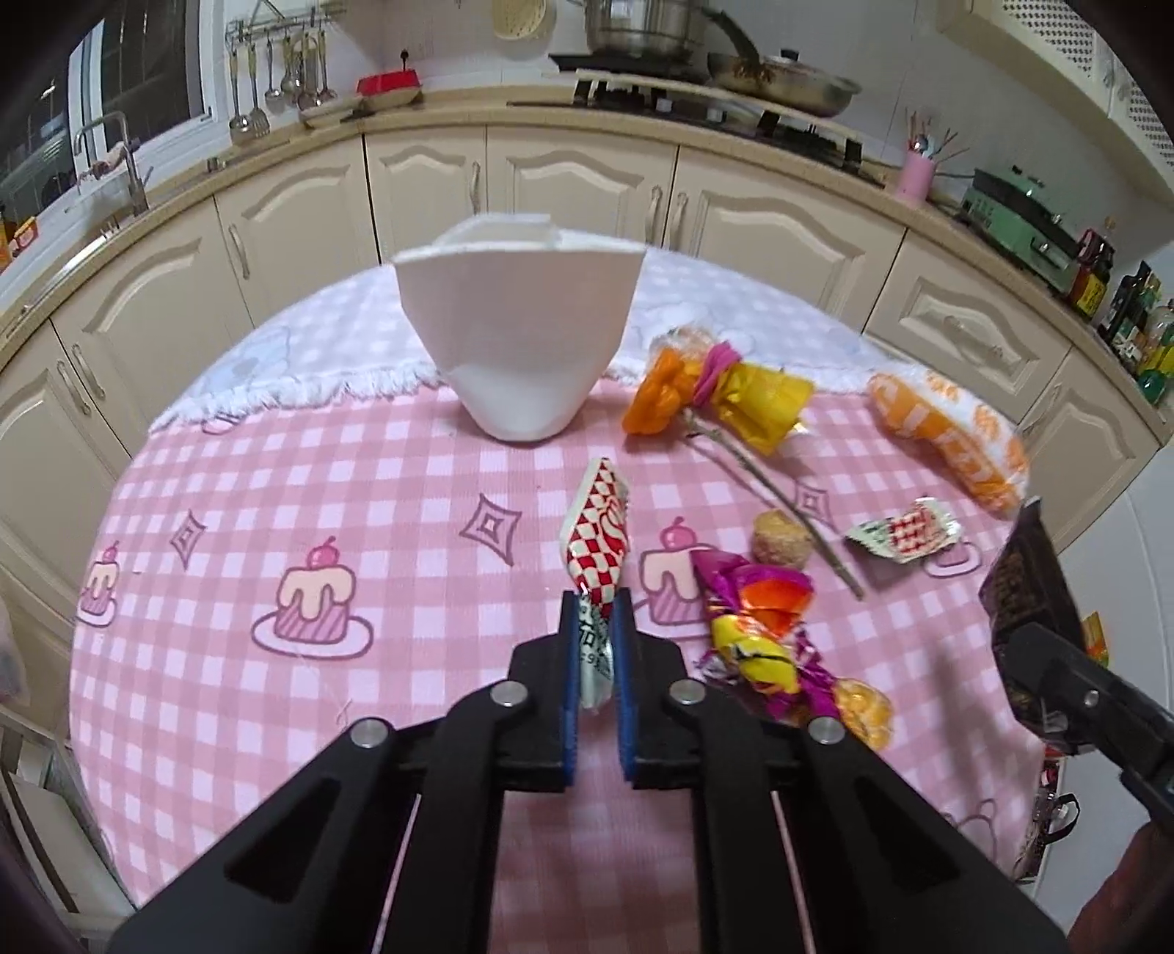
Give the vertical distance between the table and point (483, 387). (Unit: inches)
1.0
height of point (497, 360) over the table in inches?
1.5
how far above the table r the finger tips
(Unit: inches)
1.0
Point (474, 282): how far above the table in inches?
2.8
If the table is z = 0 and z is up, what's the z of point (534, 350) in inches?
1.6
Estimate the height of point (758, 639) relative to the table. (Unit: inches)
1.2
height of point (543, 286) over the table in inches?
2.7
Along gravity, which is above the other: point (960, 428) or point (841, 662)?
point (960, 428)
